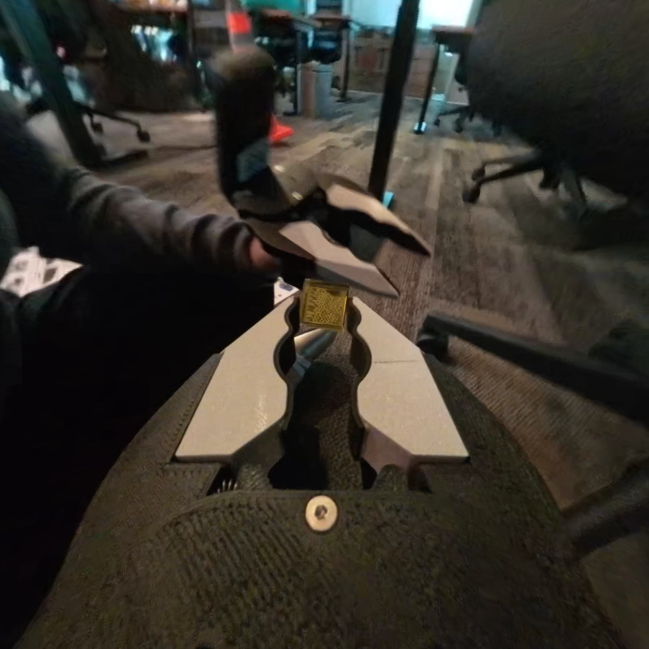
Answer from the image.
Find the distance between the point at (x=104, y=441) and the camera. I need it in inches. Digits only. 8.9
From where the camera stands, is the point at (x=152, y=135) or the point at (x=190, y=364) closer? point at (x=190, y=364)
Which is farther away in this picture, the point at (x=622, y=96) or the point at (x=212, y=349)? point at (x=212, y=349)
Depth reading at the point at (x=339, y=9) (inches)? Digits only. 154.5
